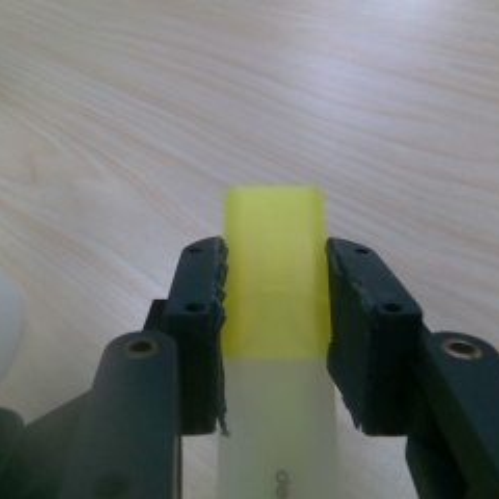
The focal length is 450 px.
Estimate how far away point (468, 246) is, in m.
0.177
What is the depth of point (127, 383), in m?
0.061
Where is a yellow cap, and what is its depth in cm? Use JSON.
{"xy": [277, 327], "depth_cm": 9.1}
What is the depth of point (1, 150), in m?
0.266
